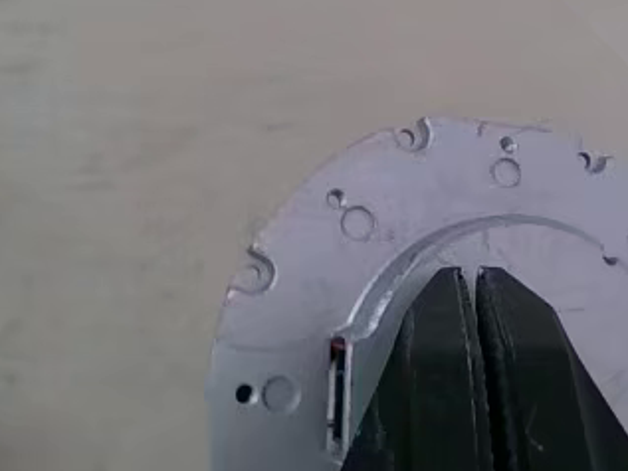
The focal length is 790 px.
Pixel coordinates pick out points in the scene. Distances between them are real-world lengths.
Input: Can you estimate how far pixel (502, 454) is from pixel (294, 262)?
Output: It's about 47 millimeters.
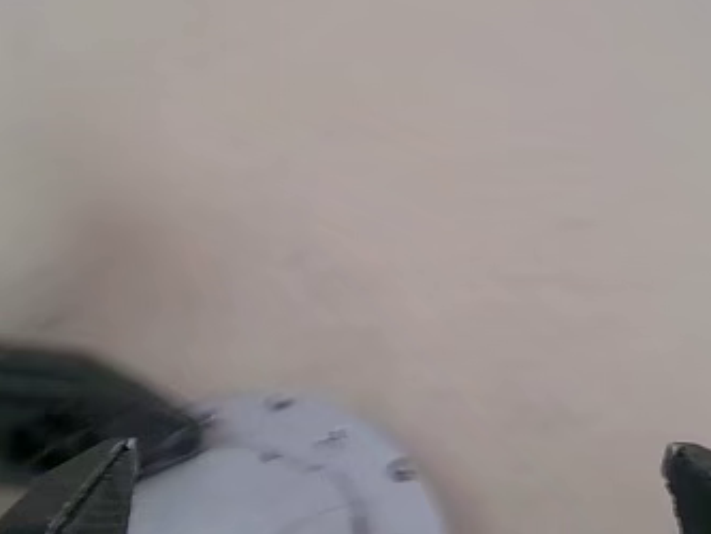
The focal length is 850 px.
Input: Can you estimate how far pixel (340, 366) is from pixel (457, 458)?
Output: It's about 42 millimeters.
